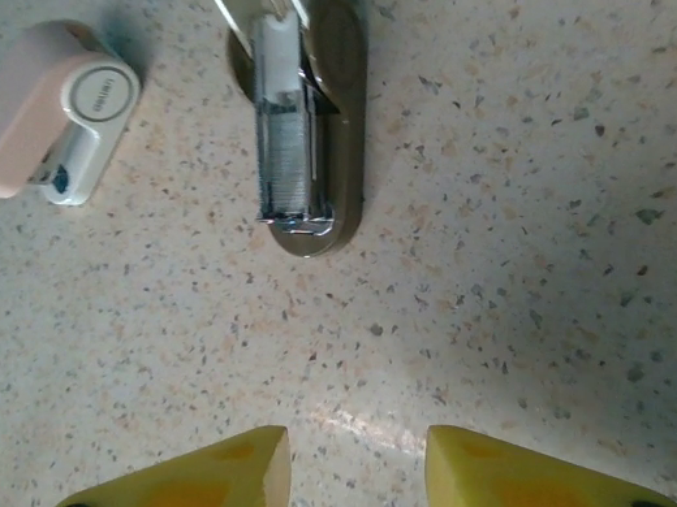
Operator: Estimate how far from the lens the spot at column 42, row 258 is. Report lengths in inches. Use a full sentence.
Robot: From where the picture was taken, the spot at column 42, row 258 is about 8.6 inches away.
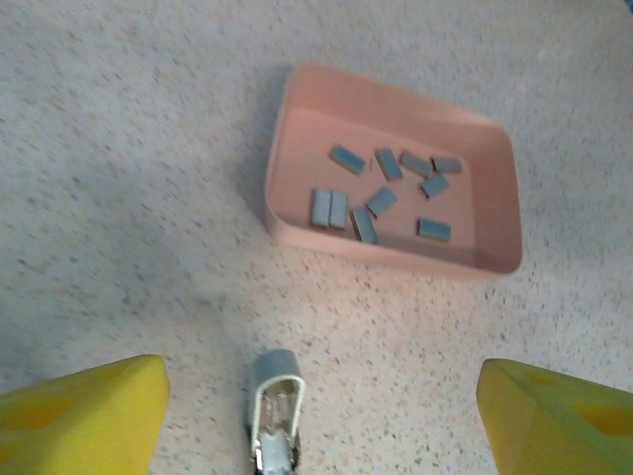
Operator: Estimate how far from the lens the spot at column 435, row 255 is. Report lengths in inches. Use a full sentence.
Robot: From where the picture was taken, the spot at column 435, row 255 is about 11.5 inches away.
